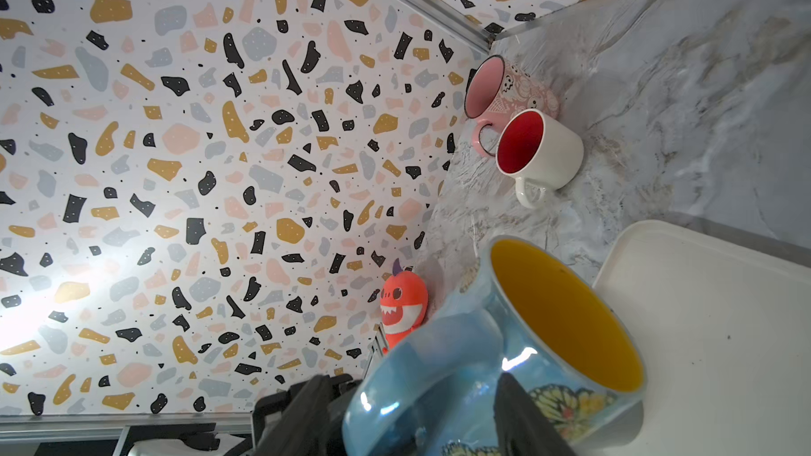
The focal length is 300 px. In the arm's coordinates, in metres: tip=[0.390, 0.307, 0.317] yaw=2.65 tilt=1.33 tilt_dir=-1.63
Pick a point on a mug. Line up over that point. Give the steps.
Mug: pixel (568, 406)
Spot straight below the gripper: (428, 391)
Error right in the image: about 0.010 m
Error up in the image: about -0.002 m
Image right, in the arm's axes = (cos(yaw), sin(yaw)) = (cos(2.65), sin(2.65)) = (-0.882, 0.472)
Image up, in the arm's axes = (-sin(yaw), cos(yaw)) = (-0.472, -0.882)
Move = error right * image right + error up * image up = 0.010 * (-0.882, 0.472) + (-0.002) * (-0.472, -0.882) = (-0.008, 0.006) m
New position = tip + move = (0.390, 0.307) + (-0.008, 0.006) = (0.382, 0.313) m
Length of the move = sqrt((-0.008)^2 + 0.006^2) = 0.010 m
Lined up before moving (within 0.02 m)? 0.010 < 0.02, so yes
